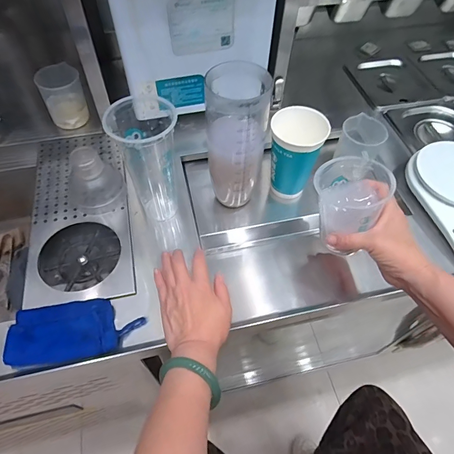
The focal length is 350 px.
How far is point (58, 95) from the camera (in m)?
0.607
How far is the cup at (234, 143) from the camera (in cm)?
52.0
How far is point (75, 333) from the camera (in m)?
0.422
